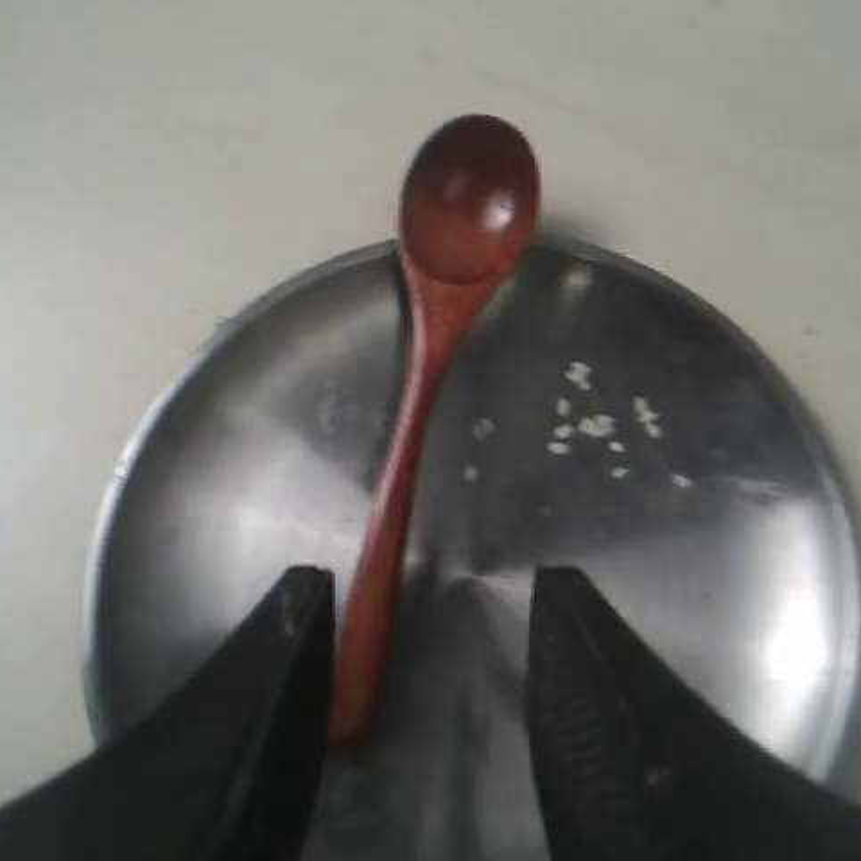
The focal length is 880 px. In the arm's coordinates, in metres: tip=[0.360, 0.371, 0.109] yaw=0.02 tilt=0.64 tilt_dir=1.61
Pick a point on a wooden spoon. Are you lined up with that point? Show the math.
Wooden spoon: pixel (469, 207)
Where the gripper would land if lowered vertically: (435, 642)
Error right in the image: about 0.007 m
Error up in the image: about 0.117 m
Image right, in the arm's axes = (cos(yaw), sin(yaw)) = (cos(0.02), sin(0.02)) = (1.000, 0.020)
Image up, in the arm's axes = (-sin(yaw), cos(yaw)) = (-0.020, 1.000)
Move = error right * image right + error up * image up = 0.007 * (1.000, 0.020) + 0.117 * (-0.020, 1.000) = (0.005, 0.117) m
Target = tip + move = (0.360, 0.371) + (0.005, 0.117) = (0.365, 0.488) m
Length of the move = sqrt(0.005^2 + 0.117^2) = 0.117 m
Lined up (within 0.02 m)? 0.117 >= 0.02, so no
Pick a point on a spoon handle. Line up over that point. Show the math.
Spoon handle: pixel (368, 614)
Where the gripper would land if lowered vertically: (435, 642)
Error right in the image: about -0.017 m
Error up in the image: about 0.006 m
Image right, in the arm's axes = (cos(yaw), sin(yaw)) = (cos(0.02), sin(0.02)) = (1.000, 0.020)
Image up, in the arm's axes = (-sin(yaw), cos(yaw)) = (-0.020, 1.000)
Move = error right * image right + error up * image up = -0.017 * (1.000, 0.020) + 0.006 * (-0.020, 1.000) = (-0.017, 0.006) m
Target = tip + move = (0.360, 0.371) + (-0.017, 0.006) = (0.343, 0.377) m
Length of the move = sqrt((-0.017)^2 + 0.006^2) = 0.018 m
Lined up to begin with (within 0.02 m)? 0.018 < 0.02, so yes
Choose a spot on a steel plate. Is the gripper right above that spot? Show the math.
Steel plate: pixel (616, 434)
Where the gripper would land if lowered vertically: (435, 642)
Error right in the image: about 0.052 m
Error up in the image: about 0.058 m
Image right, in the arm's axes = (cos(yaw), sin(yaw)) = (cos(0.02), sin(0.02)) = (1.000, 0.020)
Image up, in the arm's axes = (-sin(yaw), cos(yaw)) = (-0.020, 1.000)
Move = error right * image right + error up * image up = 0.052 * (1.000, 0.020) + 0.058 * (-0.020, 1.000) = (0.051, 0.059) m
Target = tip + move = (0.360, 0.371) + (0.051, 0.059) = (0.411, 0.430) m
Length of the move = sqrt(0.051^2 + 0.059^2) = 0.078 m
Lined up (within 0.02 m)? 0.078 >= 0.02, so no
